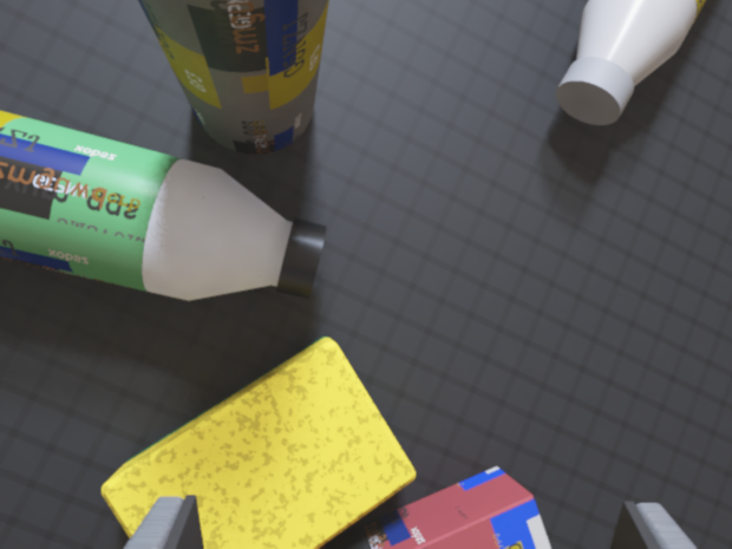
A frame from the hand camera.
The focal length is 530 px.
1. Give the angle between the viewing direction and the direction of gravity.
9 deg.
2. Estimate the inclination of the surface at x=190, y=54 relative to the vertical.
0 deg.
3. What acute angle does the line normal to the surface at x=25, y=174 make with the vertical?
7 deg.
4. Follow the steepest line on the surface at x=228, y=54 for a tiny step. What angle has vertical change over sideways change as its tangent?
90 deg.
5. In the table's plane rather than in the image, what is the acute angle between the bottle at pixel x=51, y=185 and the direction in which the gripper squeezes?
12 deg.
